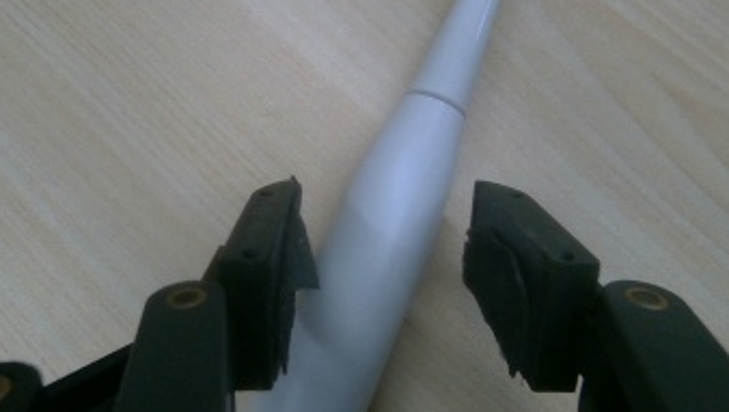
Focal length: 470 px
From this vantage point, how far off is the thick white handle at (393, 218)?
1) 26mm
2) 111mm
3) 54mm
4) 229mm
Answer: 2)
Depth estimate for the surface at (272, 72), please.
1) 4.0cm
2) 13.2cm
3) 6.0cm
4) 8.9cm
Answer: 2)
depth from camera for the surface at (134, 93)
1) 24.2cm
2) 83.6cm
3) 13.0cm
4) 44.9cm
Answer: 3)
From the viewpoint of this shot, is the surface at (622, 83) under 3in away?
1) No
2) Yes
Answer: 1)
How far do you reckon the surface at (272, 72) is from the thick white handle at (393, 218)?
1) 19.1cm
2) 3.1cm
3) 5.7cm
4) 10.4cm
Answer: 3)
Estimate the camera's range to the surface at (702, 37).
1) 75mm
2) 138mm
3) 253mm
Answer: 2)
